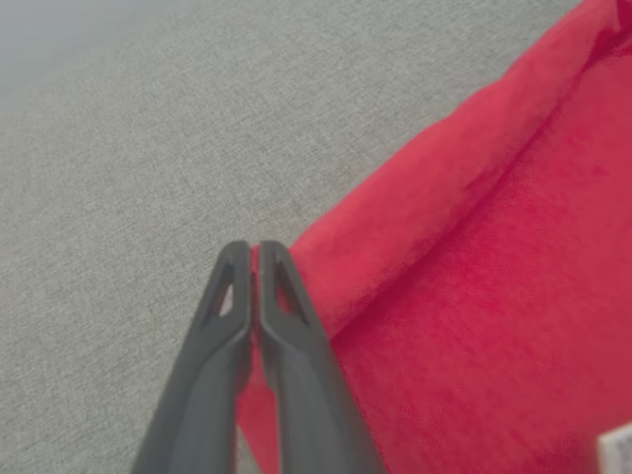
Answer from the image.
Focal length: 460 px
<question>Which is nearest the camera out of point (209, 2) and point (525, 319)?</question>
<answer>Point (525, 319), by the look of it.</answer>
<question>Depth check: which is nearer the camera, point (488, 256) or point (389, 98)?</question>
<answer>The nearer one is point (488, 256).</answer>
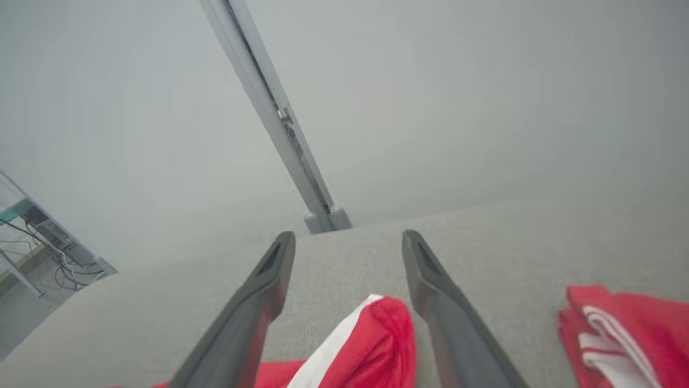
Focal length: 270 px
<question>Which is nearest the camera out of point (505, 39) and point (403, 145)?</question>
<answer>Point (505, 39), by the look of it.</answer>
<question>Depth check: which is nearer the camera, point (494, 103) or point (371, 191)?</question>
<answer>The nearer one is point (494, 103).</answer>
